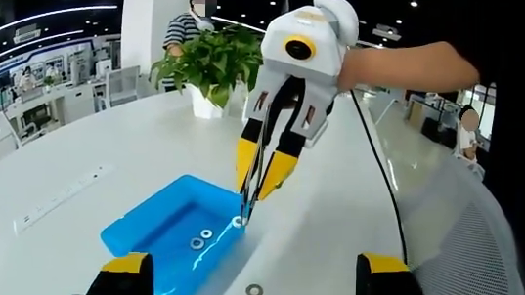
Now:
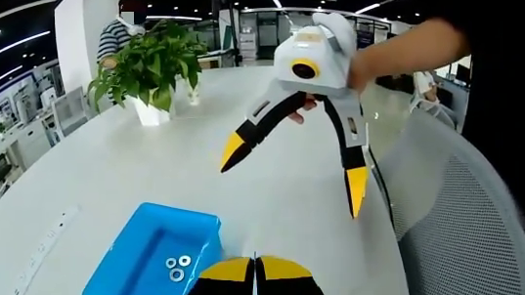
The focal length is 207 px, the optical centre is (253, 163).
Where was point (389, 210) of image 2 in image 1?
[402, 243]
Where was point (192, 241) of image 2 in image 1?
[218, 219]
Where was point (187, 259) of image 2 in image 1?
[208, 233]
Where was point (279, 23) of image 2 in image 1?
hidden
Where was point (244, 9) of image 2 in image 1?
hidden
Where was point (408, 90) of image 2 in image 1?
[449, 144]
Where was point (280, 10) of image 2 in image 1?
hidden
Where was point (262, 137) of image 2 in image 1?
moved
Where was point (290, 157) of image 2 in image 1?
[324, 175]
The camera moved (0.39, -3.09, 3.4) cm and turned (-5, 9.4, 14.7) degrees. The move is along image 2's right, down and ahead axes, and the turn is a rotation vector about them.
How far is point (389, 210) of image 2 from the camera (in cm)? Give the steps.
Match in image 1: (402, 243)
Lens distortion: too large to triangulate
Estimated depth ≈ 29.0 cm
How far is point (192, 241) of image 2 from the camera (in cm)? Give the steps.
Match in image 1: (218, 219)
Lens distortion: too large to triangulate
Estimated depth ≈ 26.1 cm
